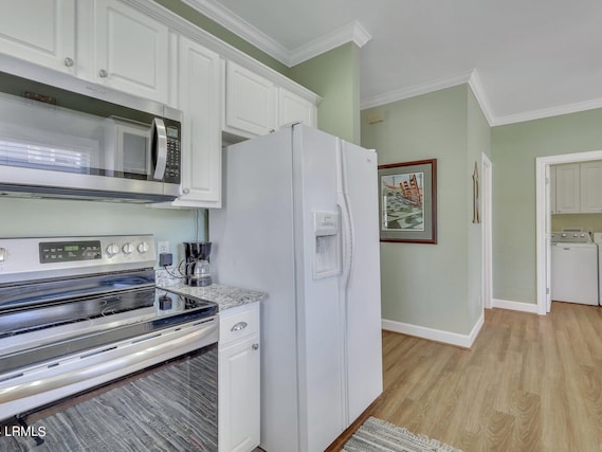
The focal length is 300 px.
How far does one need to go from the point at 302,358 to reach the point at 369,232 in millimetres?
938

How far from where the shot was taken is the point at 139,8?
1.47 metres

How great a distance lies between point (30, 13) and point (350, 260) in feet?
5.93

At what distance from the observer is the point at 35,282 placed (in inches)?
53.0

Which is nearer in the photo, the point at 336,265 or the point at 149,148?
the point at 149,148

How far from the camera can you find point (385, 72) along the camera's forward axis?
9.85 ft

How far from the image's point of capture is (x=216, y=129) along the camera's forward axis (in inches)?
70.4

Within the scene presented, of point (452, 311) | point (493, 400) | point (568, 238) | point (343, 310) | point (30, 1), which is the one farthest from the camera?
point (568, 238)

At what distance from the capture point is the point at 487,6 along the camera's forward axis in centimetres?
210

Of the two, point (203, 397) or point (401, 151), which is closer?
point (203, 397)

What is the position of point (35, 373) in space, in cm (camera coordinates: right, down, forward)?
(-80, 44, 90)

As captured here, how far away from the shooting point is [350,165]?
186 cm

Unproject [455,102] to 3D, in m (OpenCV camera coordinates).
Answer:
(1.58, -1.26, 3.09)

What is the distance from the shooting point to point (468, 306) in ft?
10.1

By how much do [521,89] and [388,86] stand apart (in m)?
1.55

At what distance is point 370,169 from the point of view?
2.06m

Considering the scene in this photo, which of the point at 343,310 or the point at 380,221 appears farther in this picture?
the point at 380,221

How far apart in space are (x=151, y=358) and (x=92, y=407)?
8.7 inches

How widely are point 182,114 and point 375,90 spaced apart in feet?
8.20

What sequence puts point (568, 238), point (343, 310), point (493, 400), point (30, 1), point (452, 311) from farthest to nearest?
point (568, 238) > point (452, 311) > point (493, 400) > point (343, 310) > point (30, 1)

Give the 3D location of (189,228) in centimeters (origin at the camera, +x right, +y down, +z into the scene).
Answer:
(-74, 1, 202)

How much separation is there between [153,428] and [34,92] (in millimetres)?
1371

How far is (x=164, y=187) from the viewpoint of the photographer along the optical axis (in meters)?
1.48
